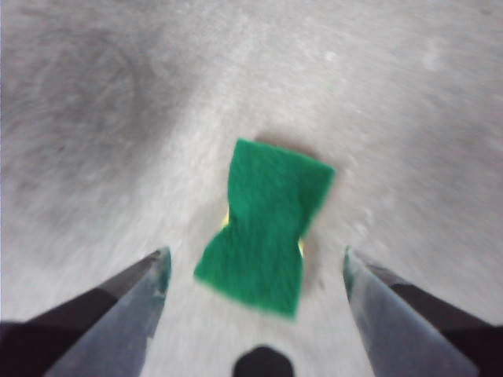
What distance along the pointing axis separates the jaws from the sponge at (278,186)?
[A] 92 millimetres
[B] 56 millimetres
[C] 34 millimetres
A
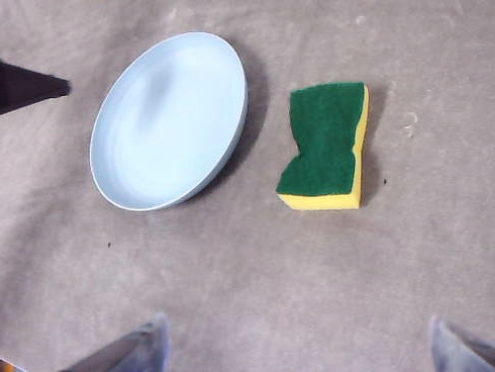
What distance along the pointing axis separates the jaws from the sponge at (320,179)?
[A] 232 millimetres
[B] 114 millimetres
A
